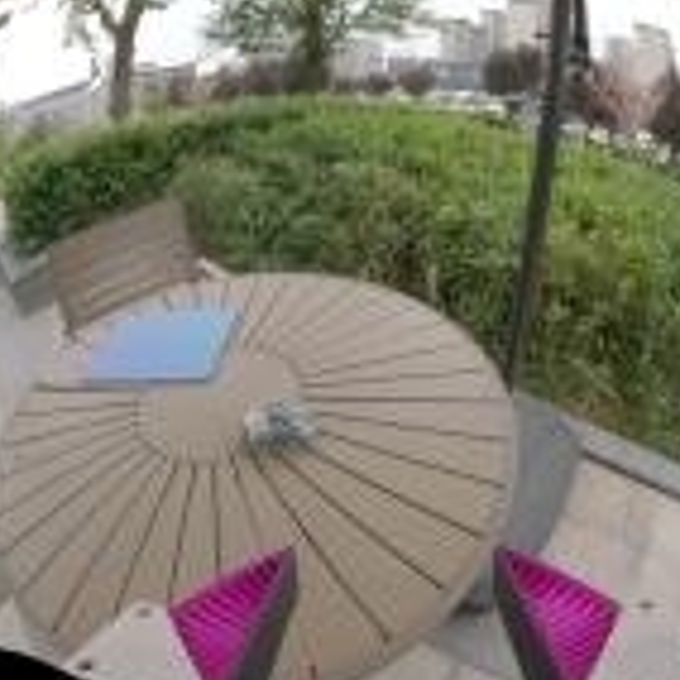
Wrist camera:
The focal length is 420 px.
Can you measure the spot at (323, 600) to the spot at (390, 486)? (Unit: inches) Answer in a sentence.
It comes to 6.0 in.
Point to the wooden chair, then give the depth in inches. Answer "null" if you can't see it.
(126, 256), 46.9 in
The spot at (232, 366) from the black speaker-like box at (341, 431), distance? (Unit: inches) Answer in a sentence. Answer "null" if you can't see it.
null
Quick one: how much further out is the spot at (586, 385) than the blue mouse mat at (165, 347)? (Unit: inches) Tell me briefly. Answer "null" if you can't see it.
Looks like 31.8 in.
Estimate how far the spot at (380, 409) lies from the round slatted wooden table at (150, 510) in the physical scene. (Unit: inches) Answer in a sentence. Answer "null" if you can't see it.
It comes to 12.5 in.
